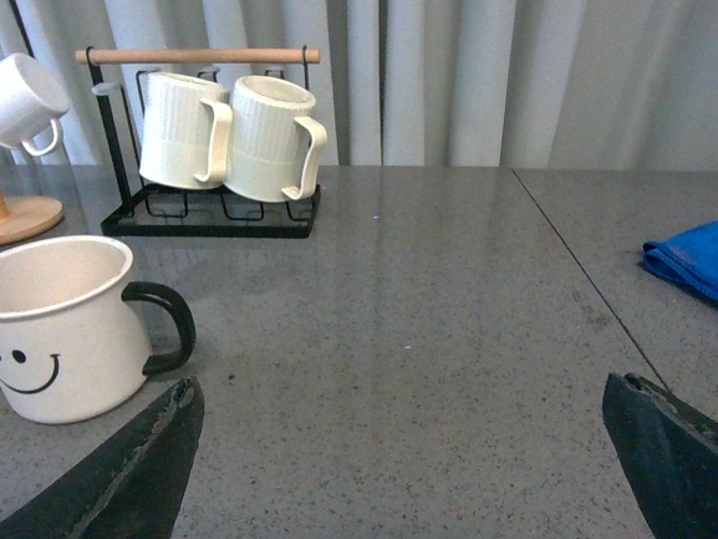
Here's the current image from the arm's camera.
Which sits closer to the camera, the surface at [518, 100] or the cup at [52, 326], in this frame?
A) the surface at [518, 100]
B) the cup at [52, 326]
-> B
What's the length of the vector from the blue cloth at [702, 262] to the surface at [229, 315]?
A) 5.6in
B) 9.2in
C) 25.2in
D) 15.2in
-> D
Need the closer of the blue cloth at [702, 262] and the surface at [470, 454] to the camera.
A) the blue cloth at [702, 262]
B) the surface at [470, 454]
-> B
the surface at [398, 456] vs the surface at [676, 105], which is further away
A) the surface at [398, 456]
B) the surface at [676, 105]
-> B
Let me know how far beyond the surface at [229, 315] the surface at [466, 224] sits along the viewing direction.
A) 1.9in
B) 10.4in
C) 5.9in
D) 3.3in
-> C
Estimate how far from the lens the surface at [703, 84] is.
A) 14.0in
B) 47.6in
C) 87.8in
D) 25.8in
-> D
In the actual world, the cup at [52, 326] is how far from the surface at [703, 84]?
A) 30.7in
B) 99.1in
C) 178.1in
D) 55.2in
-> A
